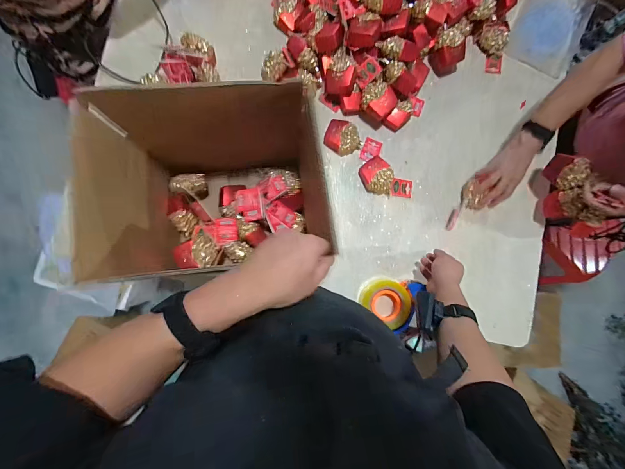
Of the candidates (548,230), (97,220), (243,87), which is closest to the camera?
(97,220)

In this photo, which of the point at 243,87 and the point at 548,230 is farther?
the point at 548,230

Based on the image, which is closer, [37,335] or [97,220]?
[97,220]

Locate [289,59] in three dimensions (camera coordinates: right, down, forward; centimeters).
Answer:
(-5.4, -41.5, 70.0)

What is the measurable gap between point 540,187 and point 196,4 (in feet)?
3.331

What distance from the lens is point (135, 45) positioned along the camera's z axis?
0.726 m

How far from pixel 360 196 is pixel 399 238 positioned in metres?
0.148

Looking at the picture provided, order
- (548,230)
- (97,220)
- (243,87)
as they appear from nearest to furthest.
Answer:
(97,220) < (243,87) < (548,230)

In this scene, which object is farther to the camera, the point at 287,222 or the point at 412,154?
the point at 412,154

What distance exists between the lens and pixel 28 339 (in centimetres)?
114.6

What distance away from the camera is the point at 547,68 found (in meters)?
0.822

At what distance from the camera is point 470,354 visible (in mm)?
473

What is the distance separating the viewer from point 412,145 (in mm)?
764

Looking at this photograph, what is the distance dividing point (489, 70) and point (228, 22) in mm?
718

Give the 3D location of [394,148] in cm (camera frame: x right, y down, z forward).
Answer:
(22.0, -23.1, 79.0)

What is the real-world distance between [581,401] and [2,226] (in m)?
2.843

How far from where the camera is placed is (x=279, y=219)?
613 mm

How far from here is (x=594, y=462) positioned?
130.4 cm

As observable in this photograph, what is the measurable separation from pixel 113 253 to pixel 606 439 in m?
1.985

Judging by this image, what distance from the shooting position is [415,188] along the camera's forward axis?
0.771 metres

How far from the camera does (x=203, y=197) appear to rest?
27.31 inches

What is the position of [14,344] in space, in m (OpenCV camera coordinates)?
(-1.157, 0.429, 1.145)

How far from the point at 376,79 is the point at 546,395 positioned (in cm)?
140.1
